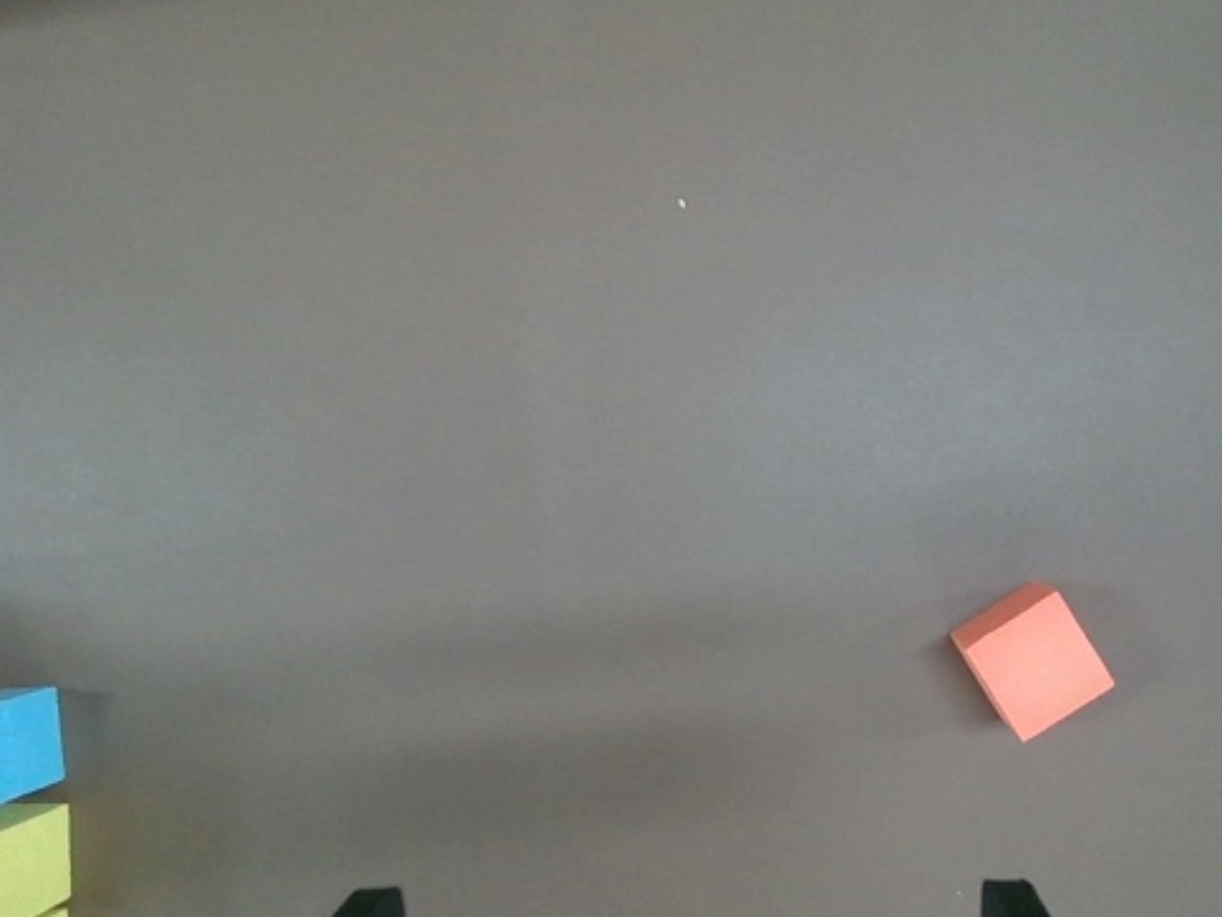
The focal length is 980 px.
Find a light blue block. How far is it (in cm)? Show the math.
Pixel: (6, 744)
Edges: (6, 691), (6, 802)
Size in the image = 802 - 691 = 111 px
Actual size ≈ 6.4 cm
Distance from the camera = focal length * actual size / size in the image = 980 * 6.4 / 111 = 56.5 cm
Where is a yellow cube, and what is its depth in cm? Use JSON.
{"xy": [11, 850], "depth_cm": 55.9}
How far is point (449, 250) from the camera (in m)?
0.585
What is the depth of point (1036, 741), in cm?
59.3
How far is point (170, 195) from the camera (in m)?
0.587
